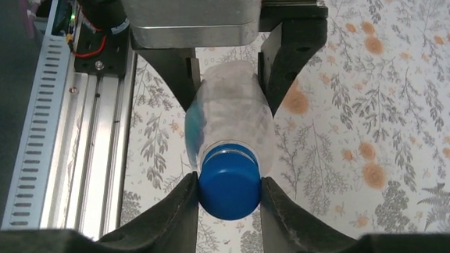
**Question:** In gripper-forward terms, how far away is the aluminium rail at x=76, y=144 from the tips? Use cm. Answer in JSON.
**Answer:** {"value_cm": 18.1}

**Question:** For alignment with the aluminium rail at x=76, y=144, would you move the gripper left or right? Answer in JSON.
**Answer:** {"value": "left"}

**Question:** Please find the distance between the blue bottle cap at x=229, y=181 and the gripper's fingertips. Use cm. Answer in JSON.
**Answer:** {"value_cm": 1.3}

